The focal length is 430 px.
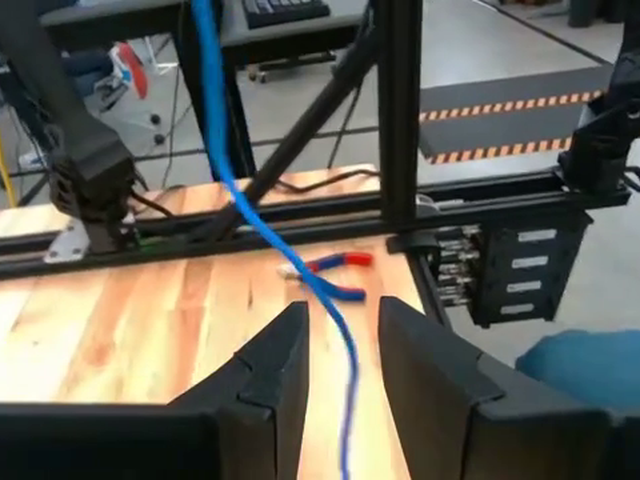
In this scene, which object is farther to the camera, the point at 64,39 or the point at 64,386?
the point at 64,39

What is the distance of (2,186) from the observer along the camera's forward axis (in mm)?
2227

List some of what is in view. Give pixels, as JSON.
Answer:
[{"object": "strand", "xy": [338, 314]}]

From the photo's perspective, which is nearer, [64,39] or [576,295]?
[64,39]

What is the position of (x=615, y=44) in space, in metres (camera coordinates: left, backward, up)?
(-2.051, -3.038, 1.358)

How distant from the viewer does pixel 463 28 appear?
3.753m

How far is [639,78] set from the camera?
0.443 meters

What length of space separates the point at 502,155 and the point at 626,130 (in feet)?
5.341

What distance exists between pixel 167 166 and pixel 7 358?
1982mm

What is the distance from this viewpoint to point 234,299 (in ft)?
1.542

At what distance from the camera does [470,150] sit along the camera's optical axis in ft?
6.720

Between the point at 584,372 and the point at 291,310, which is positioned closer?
the point at 291,310

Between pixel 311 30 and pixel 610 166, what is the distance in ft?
1.722

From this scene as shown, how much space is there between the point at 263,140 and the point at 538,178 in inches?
77.78

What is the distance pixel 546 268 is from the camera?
56.5 cm

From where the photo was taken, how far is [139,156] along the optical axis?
7.655 feet

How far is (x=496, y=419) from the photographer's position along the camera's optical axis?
0.177ft

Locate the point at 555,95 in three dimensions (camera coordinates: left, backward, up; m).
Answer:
(-1.325, -2.460, 0.816)
